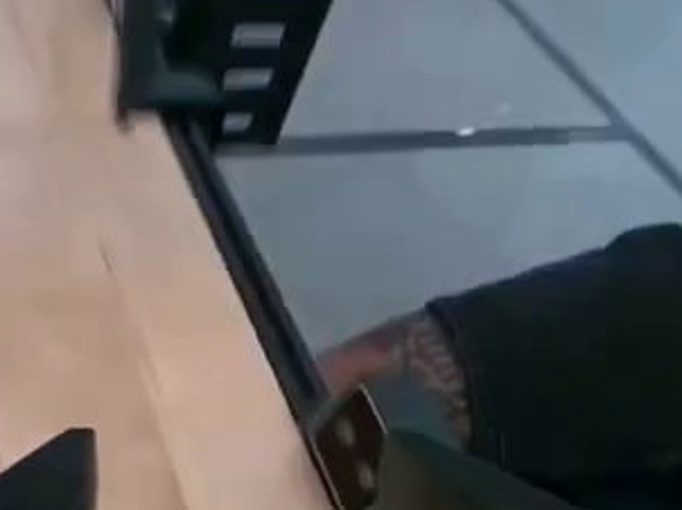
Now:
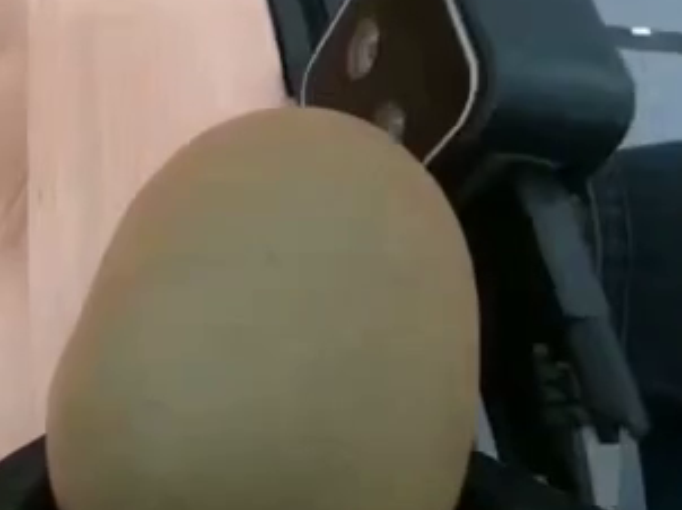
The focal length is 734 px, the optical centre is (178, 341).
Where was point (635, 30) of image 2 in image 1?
[461, 131]
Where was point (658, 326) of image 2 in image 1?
[526, 421]
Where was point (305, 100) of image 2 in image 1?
[315, 444]
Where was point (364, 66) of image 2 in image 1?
[348, 443]
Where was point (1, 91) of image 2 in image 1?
[158, 464]
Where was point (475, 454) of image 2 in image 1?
on the gripper
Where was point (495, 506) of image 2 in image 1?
on the gripper
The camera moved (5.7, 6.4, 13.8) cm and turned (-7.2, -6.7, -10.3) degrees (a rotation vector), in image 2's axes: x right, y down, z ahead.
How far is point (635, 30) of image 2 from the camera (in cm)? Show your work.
Same point in image 1: (461, 131)
Lens distortion: too large to triangulate
Depth by eye ~ 154.8 cm
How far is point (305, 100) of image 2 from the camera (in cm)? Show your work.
Same point in image 1: (315, 444)
Lens distortion: small
Without the rotation = (315, 444) rotated by (7.2, 6.7, 10.3) degrees = (391, 384)
Disparity in y = 384 - 100 = 284 px
Pixels from centre = 384 - 341 = 43 px
Depth = (focal length * move down - pixels from centre * move ahead) / disparity = (734 * 6.4 - 43 * 13.8) / 284 = (4697.6 - 593.4) / 284 = 4104.2 / 284 = 14.5 cm
